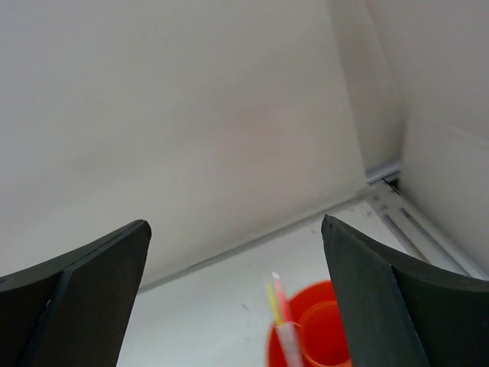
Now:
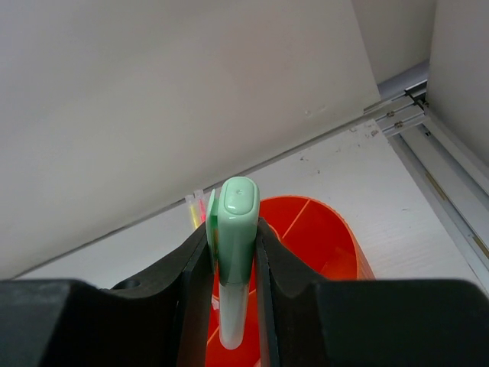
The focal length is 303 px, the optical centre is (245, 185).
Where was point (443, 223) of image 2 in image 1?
hidden
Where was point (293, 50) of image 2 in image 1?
[310, 148]
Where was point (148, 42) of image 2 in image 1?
[200, 136]
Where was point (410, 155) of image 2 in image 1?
[398, 232]
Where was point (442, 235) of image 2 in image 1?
hidden
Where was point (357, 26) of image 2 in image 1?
[356, 136]
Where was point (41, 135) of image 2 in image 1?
[77, 204]
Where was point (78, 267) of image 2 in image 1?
hidden
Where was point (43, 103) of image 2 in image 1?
[90, 177]
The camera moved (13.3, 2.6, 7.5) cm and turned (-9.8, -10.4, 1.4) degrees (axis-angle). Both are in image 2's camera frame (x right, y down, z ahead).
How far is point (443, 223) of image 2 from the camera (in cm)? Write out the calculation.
In image 1: hidden, so can't triangulate
Depth ≈ 29.1 cm
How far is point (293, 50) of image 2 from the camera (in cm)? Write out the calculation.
In image 1: (310, 148)
Lens distortion: small
Without the rotation = (310, 148) rotated by (9.8, 10.4, -1.4) degrees = (373, 87)
Disparity in x = 373 - 293 = 80 px
Pixels from centre = 373 - 245 = 128 px
Depth = (focal length × move right - pixels from centre × move ahead) / disparity = (303 × 13.3 - 128 × 7.5) / 80 = (4029.9 - 960) / 80 = 3069.9 / 80 = 38.4 cm
